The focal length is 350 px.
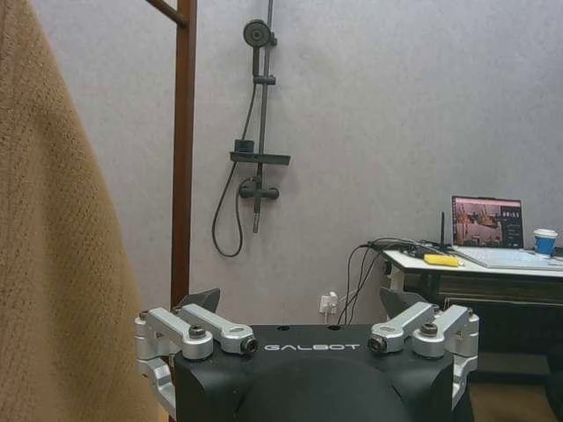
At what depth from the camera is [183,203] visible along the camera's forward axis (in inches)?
35.95

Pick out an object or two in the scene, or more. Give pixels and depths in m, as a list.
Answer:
- tan coat [52, 264]: 0.275 m

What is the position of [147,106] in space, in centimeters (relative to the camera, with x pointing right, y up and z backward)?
(-66.1, 52.4, -167.2)

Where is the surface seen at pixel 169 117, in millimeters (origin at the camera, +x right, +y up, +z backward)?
(-539, 460, -1626)

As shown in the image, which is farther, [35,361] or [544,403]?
[544,403]

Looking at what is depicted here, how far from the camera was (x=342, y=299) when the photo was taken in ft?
5.88

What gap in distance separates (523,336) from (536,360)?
68.2 cm

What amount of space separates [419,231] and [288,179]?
0.72 metres

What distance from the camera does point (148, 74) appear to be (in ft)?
5.43

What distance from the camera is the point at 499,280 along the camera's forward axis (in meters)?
1.34

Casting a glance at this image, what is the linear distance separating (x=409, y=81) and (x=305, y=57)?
1.700ft

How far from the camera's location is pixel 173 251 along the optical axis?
0.94 metres

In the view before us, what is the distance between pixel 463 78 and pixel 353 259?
104.0 cm

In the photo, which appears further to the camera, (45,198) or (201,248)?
(201,248)

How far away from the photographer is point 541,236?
1.59m

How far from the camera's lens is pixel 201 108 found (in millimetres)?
1677

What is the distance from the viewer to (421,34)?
65.38 inches
